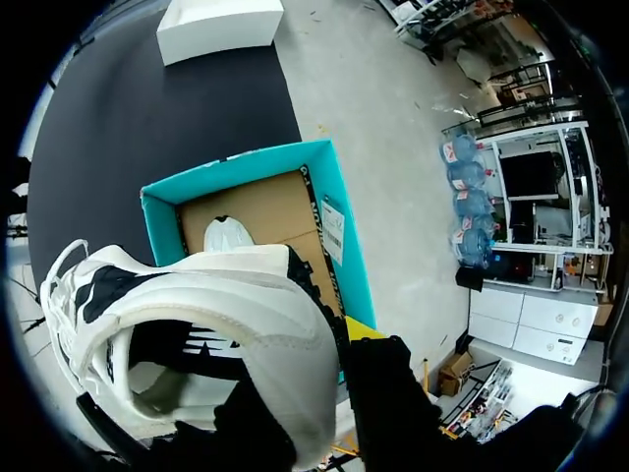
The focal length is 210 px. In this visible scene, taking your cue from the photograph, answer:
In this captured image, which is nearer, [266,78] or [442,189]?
[266,78]

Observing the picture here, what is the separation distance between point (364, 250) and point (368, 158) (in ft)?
2.214

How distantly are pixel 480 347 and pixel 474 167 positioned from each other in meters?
2.308

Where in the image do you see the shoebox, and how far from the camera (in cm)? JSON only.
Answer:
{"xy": [162, 225], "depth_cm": 23.2}

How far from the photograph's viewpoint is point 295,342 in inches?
2.80

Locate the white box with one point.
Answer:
[221,25]

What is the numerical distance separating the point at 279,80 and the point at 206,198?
0.342 m

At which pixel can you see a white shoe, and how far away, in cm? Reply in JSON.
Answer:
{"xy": [225, 233], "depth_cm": 31.3}

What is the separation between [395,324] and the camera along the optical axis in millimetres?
1612

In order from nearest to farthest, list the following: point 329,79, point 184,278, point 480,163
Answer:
1. point 184,278
2. point 329,79
3. point 480,163

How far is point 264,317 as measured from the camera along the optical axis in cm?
7.2

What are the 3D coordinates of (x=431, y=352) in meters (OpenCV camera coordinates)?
(1.184, 1.273, 1.927)

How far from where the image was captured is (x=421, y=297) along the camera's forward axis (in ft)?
5.696

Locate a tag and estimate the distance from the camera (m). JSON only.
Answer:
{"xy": [332, 227], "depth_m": 0.365}

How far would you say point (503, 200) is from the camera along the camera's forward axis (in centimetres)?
187.8

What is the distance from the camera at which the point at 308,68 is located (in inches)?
46.81

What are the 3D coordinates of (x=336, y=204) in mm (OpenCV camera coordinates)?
(12, -61, 328)

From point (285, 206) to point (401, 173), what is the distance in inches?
56.42

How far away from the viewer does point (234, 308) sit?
0.070 metres

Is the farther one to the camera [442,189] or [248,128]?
[442,189]

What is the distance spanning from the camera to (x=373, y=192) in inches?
57.23
